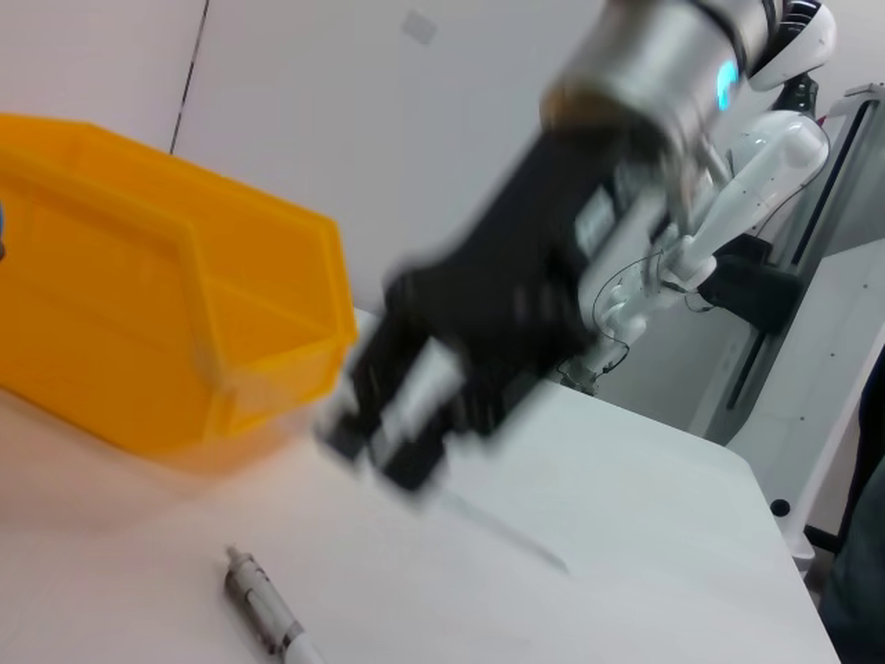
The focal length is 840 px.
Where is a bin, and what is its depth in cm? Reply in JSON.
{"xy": [154, 325], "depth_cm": 37.3}
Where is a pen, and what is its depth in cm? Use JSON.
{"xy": [264, 606], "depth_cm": 30.8}
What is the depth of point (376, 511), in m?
0.425
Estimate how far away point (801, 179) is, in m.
1.704
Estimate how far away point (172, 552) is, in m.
0.339
